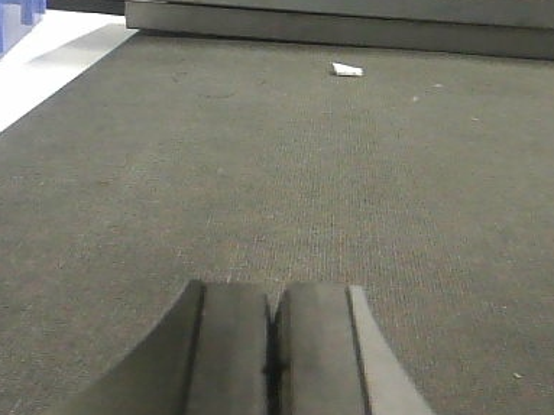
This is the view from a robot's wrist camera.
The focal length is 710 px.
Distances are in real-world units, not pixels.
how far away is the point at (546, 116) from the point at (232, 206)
39.0 cm.
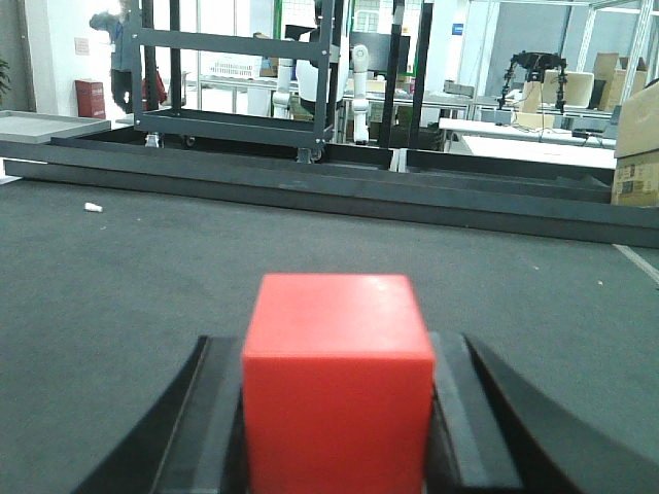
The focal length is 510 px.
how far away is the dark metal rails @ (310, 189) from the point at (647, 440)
70.1 cm.
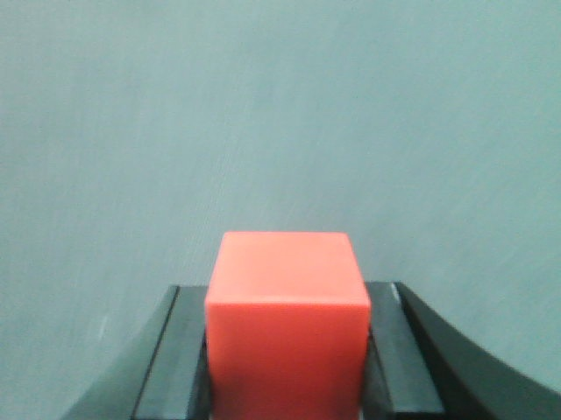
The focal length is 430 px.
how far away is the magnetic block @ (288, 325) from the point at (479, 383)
3.6 cm.
